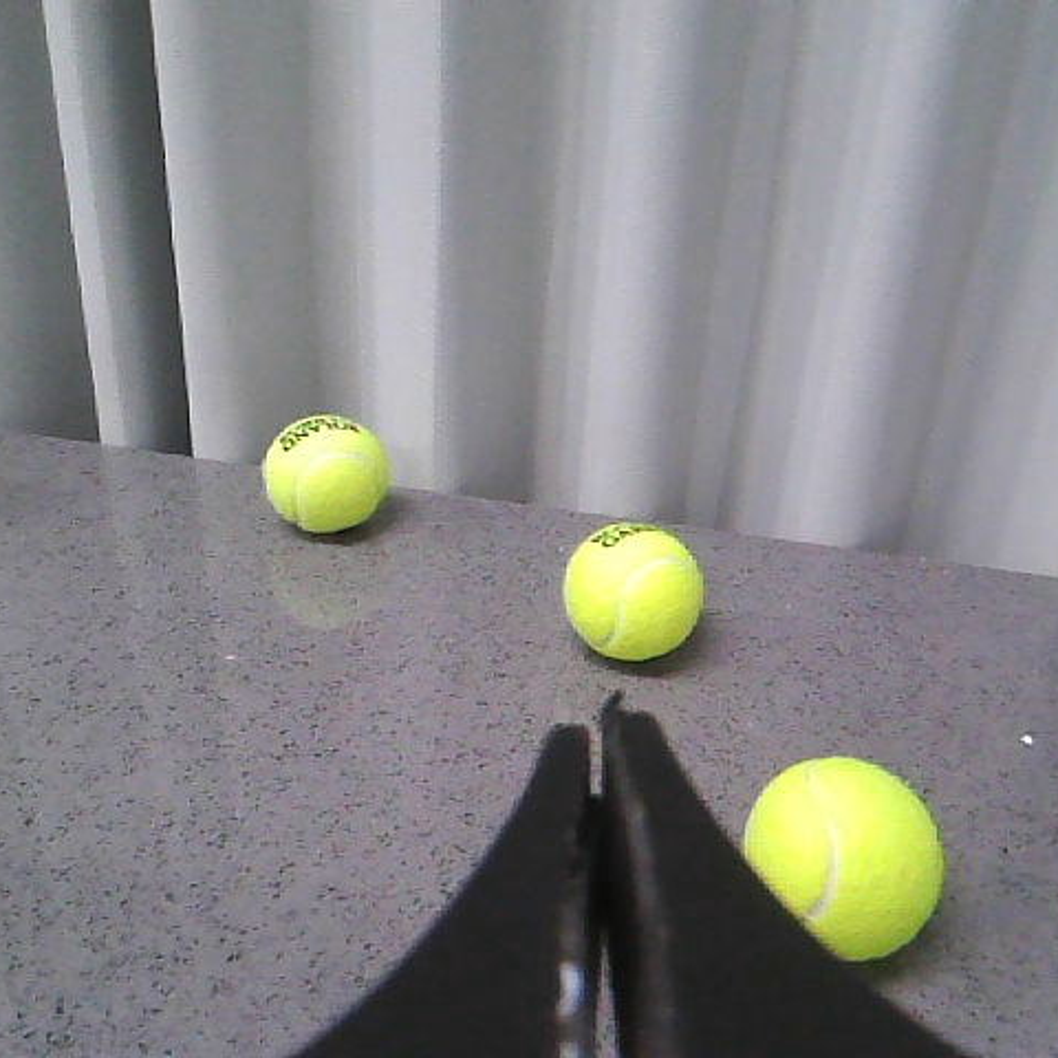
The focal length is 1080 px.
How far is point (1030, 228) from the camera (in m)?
0.608
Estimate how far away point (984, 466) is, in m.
0.667
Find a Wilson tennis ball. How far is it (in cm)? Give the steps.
Pixel: (322, 468)
Opposite edges: (263, 473), (389, 473)
Size in pixels = 389 − 263 = 126 px
Real size ≈ 6.8 cm
Depth = focal length × real size / size in pixels = 1080 × 6.8 / 126 = 58.3 cm
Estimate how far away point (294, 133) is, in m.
0.637
